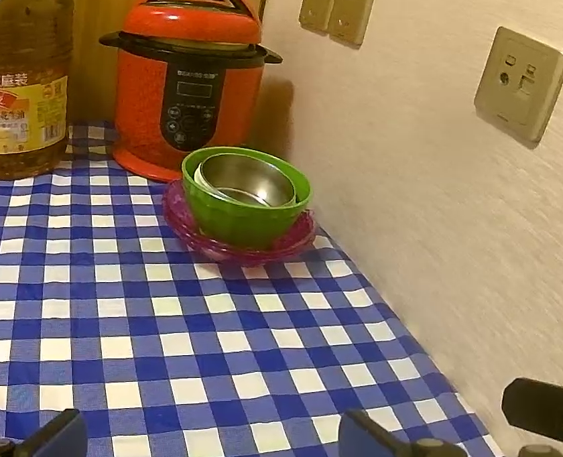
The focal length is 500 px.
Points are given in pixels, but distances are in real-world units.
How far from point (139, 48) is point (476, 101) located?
43.4 centimetres

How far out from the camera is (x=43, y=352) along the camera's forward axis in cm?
39.1

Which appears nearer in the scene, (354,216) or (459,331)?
(459,331)

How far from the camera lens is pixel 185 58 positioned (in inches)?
24.54

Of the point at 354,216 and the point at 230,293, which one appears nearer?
the point at 230,293

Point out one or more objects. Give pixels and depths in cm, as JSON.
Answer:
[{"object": "green bowl", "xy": [236, 218], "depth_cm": 52.6}, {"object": "red electric pressure cooker", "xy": [190, 79], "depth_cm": 63.6}, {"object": "steel bowl", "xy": [242, 181], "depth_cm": 61.8}, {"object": "purple plate", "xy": [246, 256], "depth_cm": 52.7}, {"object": "big oil bottle", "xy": [11, 66], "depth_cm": 55.9}]

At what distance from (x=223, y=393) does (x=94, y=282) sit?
0.627 feet

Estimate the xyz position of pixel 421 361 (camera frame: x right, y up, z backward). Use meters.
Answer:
(0.151, -0.136, -0.504)

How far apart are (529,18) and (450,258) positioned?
0.259 m

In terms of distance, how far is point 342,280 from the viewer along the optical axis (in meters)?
0.606

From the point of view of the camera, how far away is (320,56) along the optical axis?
28.26 inches

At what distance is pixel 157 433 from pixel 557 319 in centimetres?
35.0

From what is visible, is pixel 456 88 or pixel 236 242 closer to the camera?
pixel 456 88

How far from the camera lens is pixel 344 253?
676 mm

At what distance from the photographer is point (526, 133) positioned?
0.411 m

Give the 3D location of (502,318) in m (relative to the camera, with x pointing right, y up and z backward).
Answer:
(0.214, -0.079, -0.441)

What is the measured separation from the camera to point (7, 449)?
0.282 ft

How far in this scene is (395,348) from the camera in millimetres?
514
